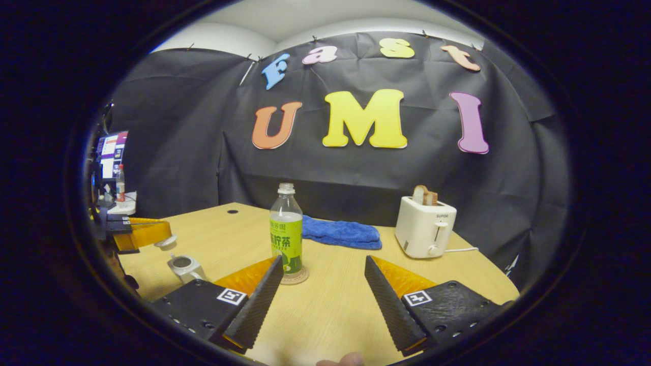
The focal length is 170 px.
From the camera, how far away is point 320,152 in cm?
70.2

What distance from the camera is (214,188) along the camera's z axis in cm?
96.5

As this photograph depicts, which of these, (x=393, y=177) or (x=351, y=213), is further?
(x=351, y=213)

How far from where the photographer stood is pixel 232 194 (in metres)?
0.961

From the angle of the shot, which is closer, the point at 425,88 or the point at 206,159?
the point at 425,88

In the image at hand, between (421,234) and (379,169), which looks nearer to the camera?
(421,234)

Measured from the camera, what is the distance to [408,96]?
0.538 metres

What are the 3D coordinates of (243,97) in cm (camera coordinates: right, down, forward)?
(-64.9, -79.2, 97.6)

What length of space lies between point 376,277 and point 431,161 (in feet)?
1.867

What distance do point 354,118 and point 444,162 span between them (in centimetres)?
42.5

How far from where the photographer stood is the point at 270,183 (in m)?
0.809

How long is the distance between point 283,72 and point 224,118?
1.926 ft

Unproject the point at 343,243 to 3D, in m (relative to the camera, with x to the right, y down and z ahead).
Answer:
(0.050, 0.197, 0.475)

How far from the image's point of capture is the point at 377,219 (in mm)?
641

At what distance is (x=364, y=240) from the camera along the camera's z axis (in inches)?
18.66

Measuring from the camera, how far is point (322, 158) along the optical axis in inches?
27.42

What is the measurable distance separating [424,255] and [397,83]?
2.563 ft
